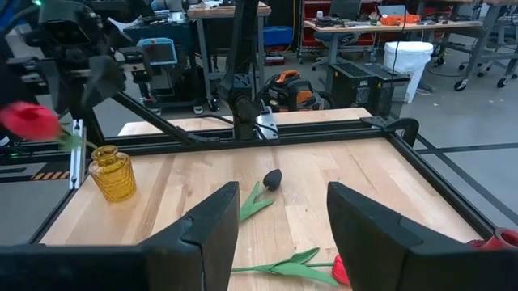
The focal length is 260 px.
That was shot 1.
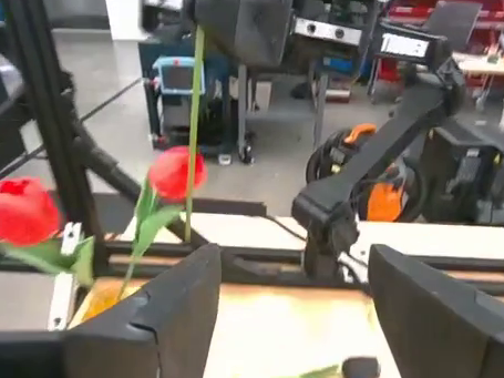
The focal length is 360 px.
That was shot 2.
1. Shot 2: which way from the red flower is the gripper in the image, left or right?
Right.
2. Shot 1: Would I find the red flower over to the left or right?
Right.
